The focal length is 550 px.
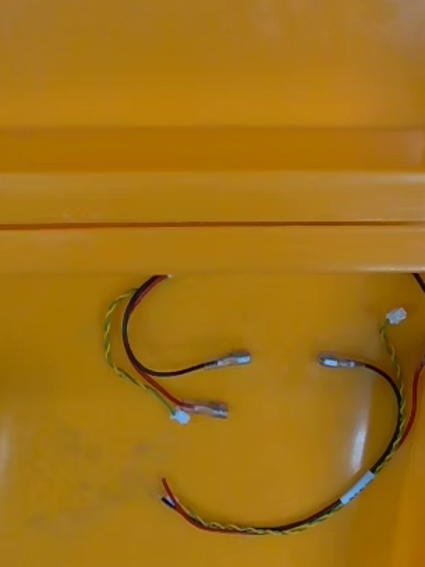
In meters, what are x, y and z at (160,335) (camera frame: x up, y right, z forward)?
(-0.023, -0.023, 0.245)

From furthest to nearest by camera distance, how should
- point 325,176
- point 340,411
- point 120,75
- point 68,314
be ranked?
point 340,411, point 68,314, point 120,75, point 325,176

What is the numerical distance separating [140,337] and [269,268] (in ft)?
0.311

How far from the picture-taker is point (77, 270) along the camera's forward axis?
166mm

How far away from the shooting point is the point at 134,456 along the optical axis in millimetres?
267

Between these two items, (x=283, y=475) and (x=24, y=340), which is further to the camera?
(x=283, y=475)

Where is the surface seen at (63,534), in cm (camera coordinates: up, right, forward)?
(-13.5, -8.0, 28.4)

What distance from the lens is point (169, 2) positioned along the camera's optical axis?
0.652 ft

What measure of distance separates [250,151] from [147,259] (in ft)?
0.175

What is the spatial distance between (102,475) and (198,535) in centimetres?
6.5

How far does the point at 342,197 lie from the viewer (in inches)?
6.44

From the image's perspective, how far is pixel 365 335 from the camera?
25.2cm

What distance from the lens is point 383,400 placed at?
265mm

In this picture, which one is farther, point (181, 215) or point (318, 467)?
point (318, 467)

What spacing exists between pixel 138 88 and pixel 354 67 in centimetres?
8.1

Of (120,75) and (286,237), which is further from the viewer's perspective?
(120,75)

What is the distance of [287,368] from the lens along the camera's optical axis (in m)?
0.255

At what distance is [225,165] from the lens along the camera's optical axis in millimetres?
167

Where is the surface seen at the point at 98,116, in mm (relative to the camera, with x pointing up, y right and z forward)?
(63, -43, 210)

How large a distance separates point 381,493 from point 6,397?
19.8 centimetres

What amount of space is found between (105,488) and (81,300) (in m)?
0.105

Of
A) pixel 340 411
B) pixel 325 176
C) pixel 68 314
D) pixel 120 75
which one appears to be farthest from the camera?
pixel 340 411

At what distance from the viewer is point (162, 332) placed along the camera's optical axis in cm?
24.4
